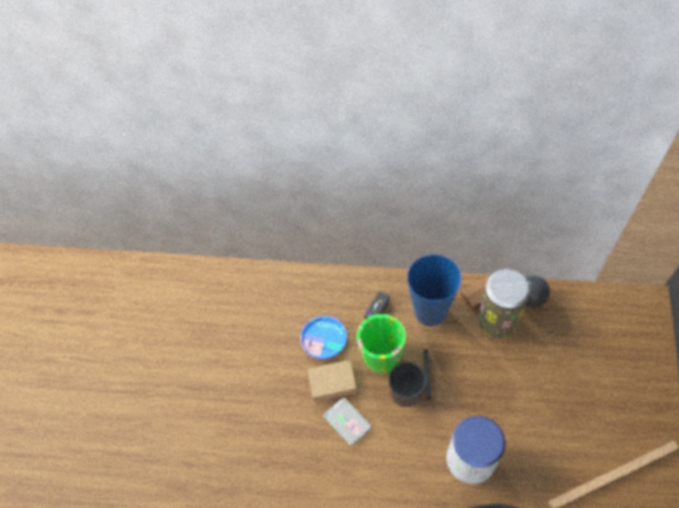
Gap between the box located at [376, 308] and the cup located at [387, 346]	2.9 cm
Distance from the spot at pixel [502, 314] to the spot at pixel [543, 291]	10.7 cm
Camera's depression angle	58°
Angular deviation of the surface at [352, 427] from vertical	90°
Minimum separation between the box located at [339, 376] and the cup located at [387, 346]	2.1 cm
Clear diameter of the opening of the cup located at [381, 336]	6.7 cm
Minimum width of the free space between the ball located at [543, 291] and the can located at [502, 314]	1.2 cm
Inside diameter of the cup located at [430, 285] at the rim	8.2 cm
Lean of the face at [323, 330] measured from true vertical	89°
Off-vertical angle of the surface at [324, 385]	89°
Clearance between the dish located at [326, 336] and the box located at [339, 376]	1.8 cm
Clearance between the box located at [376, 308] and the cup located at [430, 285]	4.2 cm
